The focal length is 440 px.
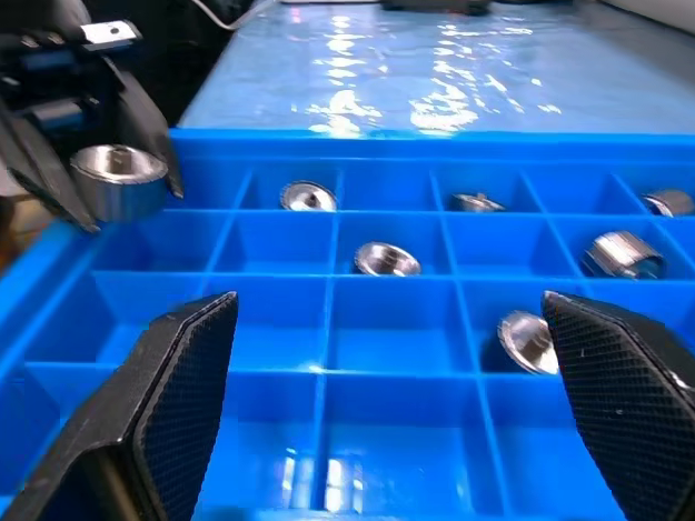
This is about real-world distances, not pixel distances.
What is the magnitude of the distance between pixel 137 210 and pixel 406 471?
0.149 m

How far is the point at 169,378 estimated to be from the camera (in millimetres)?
66

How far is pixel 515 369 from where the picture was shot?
17.0 cm

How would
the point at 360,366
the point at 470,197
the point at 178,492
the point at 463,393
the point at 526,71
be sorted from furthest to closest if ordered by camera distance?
the point at 526,71, the point at 470,197, the point at 360,366, the point at 463,393, the point at 178,492

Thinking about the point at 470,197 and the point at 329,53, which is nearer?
the point at 470,197

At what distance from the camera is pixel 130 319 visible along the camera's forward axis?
0.200 meters

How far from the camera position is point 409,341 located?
7.86 inches

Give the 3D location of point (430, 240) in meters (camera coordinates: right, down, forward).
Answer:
(0.044, -0.010, 0.228)

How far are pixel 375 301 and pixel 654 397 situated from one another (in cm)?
13.2

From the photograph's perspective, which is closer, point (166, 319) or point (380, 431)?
point (166, 319)

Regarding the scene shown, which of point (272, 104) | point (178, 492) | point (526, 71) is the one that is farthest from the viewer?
point (526, 71)

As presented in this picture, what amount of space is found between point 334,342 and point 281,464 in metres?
0.058

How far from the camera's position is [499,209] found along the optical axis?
24.2 centimetres

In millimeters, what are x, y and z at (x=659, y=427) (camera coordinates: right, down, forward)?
(47, 25, 66)

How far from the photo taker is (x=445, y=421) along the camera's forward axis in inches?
6.58

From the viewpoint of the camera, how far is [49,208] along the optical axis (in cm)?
18.1

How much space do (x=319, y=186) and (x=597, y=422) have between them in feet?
0.649

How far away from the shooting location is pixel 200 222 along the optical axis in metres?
0.225

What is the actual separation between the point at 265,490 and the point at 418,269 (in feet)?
0.386

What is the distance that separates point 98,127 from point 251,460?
0.177 metres

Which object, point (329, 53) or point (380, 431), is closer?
point (380, 431)

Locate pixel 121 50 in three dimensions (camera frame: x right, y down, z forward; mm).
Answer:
(-105, -98, 198)

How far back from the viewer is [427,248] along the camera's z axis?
230 mm
